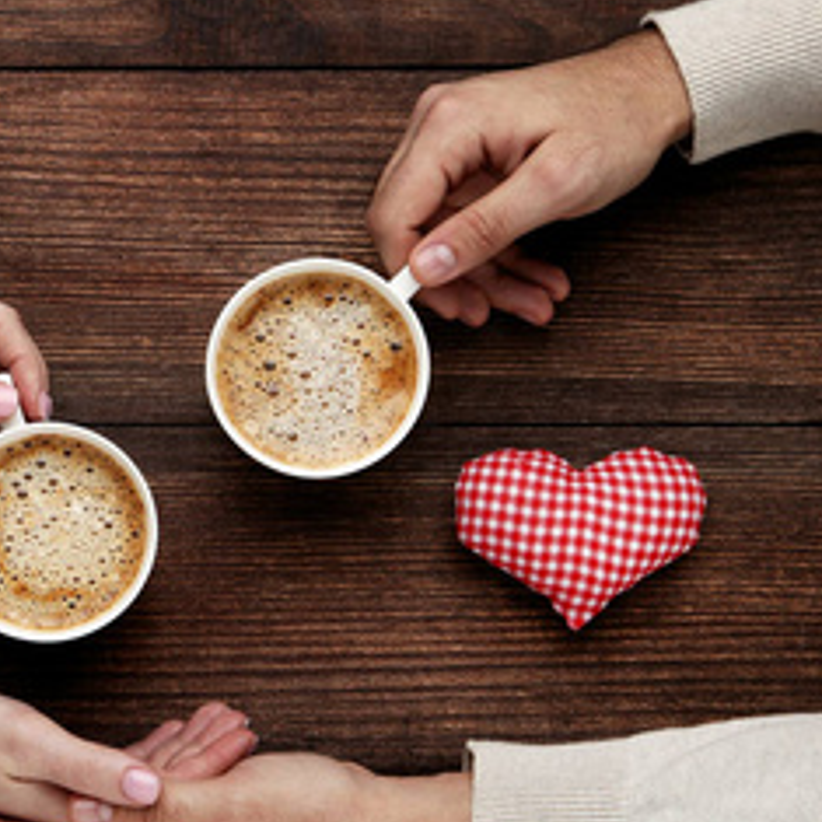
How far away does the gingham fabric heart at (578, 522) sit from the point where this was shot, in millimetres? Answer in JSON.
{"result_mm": 659}
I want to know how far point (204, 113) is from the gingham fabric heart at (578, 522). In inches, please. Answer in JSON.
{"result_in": 8.1}
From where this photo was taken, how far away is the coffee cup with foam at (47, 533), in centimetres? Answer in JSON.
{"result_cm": 65.1}
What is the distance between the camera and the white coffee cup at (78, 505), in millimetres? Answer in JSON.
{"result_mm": 651}
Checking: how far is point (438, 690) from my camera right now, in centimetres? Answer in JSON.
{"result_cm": 69.1}
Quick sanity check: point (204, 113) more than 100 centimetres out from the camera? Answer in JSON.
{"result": false}
